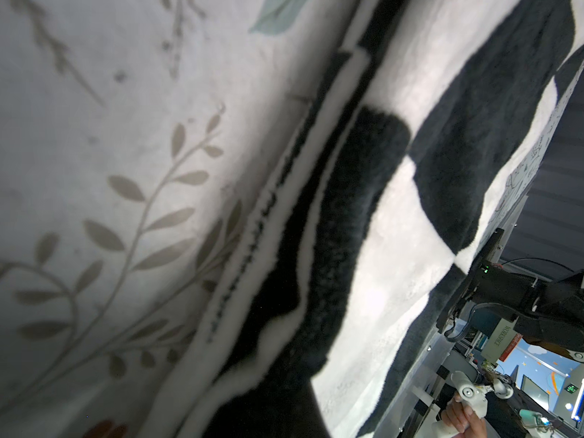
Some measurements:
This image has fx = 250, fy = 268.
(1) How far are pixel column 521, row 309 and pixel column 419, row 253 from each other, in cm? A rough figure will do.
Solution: Approx. 36 cm.
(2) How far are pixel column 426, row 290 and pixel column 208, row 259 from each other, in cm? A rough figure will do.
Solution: Approx. 13 cm.
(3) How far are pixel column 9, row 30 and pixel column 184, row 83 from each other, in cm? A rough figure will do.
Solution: Approx. 2 cm.
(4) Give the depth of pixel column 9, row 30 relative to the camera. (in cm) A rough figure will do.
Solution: Approx. 3 cm.
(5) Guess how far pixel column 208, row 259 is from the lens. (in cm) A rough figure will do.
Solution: Approx. 6 cm.
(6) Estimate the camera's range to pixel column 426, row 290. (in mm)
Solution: Approx. 148 mm.
